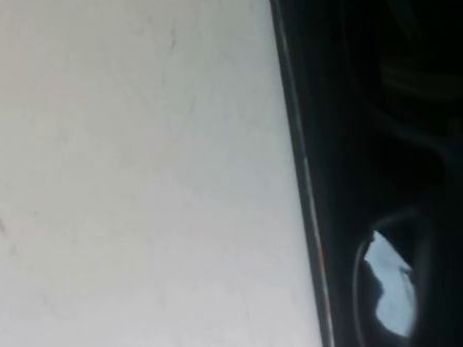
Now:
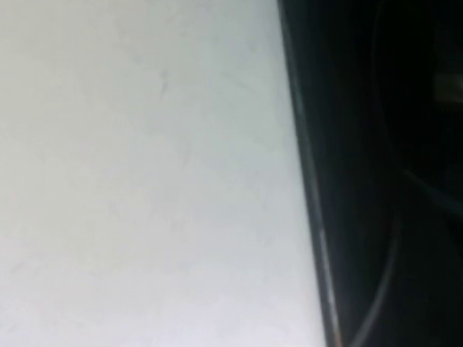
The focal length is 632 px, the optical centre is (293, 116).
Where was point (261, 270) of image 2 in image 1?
[258, 211]
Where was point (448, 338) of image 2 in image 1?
on the gripper
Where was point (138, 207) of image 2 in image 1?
[148, 154]
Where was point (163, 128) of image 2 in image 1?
[171, 82]
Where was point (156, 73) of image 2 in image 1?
[164, 33]
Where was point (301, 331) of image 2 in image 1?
[293, 266]
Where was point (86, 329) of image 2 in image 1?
[99, 266]
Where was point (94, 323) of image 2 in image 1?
[107, 261]
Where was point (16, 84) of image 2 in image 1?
[39, 42]
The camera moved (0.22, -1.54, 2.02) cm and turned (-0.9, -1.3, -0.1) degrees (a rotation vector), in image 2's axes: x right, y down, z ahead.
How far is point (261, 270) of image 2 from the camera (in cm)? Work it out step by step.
Match in image 1: (258, 211)
Lens distortion: small
With the camera's turn undone = (258, 211) rotated by (0.9, 1.3, 0.1) degrees = (272, 201)
Disparity in y = 201 - 270 = -69 px
Pixels from centre = 201 - 116 = 85 px
Depth = (focal length * move down - pixels from centre * move ahead) / disparity = (632 * (-1.54) - 85 * 2.02) / (-69) = (-973.28 - 171.7) / (-69) = -1144.98 / (-69) = 16.6 cm
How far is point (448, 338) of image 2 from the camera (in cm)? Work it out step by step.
Match in image 1: it moves with the camera, so can't triangulate
Estimated depth ≈ 6.9 cm
